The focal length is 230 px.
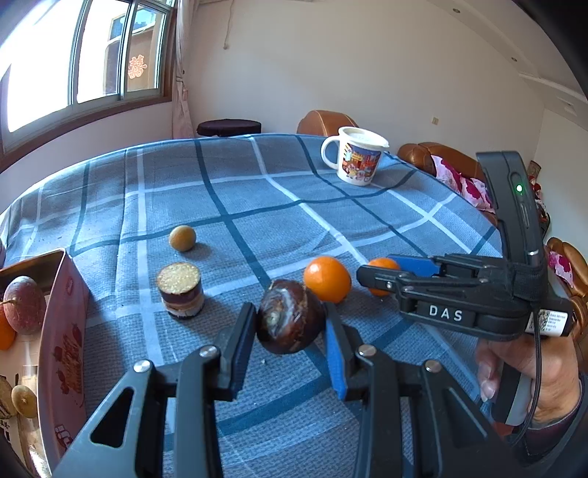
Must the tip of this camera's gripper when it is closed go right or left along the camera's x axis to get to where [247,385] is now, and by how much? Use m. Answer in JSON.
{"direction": "left", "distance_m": 0.025}

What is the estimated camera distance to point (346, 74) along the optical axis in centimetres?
175.8

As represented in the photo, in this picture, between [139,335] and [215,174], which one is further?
[215,174]

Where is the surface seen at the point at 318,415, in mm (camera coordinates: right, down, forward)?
(19, 102, 111)

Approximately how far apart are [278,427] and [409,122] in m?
2.910

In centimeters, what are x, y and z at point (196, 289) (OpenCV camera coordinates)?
(-6.4, 2.6, 14.8)

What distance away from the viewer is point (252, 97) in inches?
76.51

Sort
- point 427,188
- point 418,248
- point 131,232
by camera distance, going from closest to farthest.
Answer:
point 131,232
point 418,248
point 427,188

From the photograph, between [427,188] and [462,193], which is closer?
[427,188]

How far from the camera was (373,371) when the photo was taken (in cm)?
6.6

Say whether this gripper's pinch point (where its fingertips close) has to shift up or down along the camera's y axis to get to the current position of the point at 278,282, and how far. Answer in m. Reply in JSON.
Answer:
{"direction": "up", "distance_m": 0.018}

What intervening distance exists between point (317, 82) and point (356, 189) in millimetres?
2199

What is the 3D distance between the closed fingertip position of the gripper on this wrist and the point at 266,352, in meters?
0.040

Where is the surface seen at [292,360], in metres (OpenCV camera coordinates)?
(0.004, 0.074, 0.141)

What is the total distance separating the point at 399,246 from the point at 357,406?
21.1 centimetres

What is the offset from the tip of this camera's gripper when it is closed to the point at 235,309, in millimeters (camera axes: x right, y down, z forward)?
(-40, 10, 37)

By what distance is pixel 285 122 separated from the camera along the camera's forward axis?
2139 millimetres

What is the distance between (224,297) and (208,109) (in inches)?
99.41

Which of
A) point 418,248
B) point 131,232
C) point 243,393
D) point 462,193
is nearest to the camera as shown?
point 243,393

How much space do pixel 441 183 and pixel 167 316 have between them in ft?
1.632

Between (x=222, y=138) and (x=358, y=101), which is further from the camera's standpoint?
(x=358, y=101)

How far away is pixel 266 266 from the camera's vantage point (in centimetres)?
21.0

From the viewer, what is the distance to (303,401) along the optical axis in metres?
0.118

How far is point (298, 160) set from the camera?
1.356ft

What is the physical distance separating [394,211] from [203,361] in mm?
366

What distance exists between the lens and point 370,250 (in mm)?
246

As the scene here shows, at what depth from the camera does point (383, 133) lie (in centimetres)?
216.8
